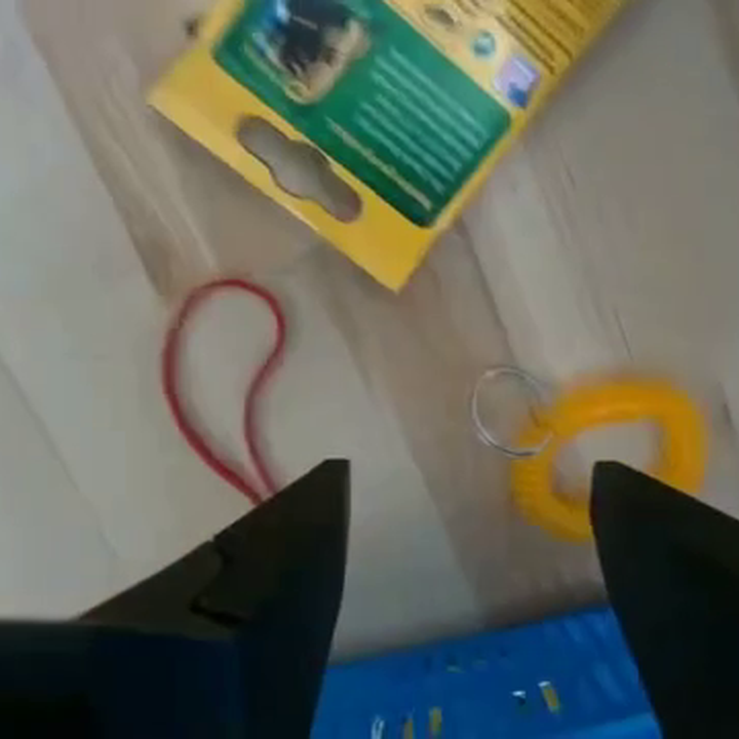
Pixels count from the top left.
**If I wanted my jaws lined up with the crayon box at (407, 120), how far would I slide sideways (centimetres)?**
It comes to 1.1 cm to the left.

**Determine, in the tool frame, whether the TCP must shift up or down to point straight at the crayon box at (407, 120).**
It's up in the gripper's frame.

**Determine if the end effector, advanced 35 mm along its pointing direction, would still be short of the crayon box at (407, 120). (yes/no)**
Yes.

